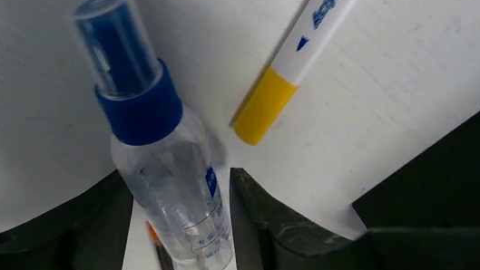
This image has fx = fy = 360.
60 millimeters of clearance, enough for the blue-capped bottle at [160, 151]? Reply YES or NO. YES
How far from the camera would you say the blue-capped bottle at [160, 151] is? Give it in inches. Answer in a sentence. Seen from the camera, the blue-capped bottle at [160, 151] lies at a depth of 4.3 inches.
